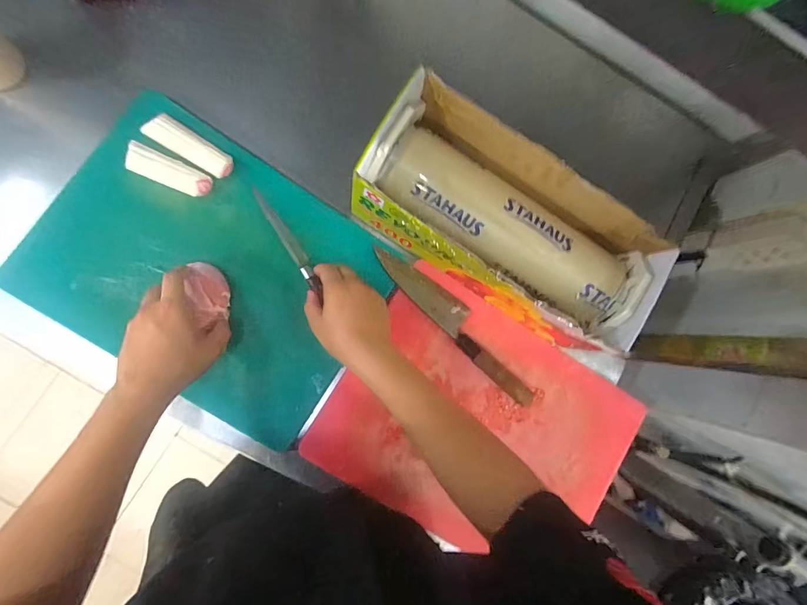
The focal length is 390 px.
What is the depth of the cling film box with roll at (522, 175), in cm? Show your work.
Edges: (371, 136), (645, 318)
Actual span across the line of sight: about 40.5 cm
Span in pixels = sqrt((645 - 371)^2 + (318 - 136)^2) = 329 px
Distance from the camera = focal length * actual span / span in pixels = 390 * 40.5 / 329 = 48.0 cm
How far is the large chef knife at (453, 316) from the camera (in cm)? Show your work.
Edges: (377, 246), (532, 400)
Actual span across the line of sight: about 28.9 cm
Span in pixels = sqrt((532 - 377)^2 + (400 - 246)^2) = 218 px
Distance from the camera = focal length * actual span / span in pixels = 390 * 28.9 / 218 = 51.7 cm
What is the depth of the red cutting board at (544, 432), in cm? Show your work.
Edges: (388, 301), (625, 456)
Actual span across the line of sight: about 38.2 cm
Span in pixels = sqrt((625 - 388)^2 + (456 - 301)^2) = 283 px
Distance from the camera = focal length * actual span / span in pixels = 390 * 38.2 / 283 = 52.6 cm
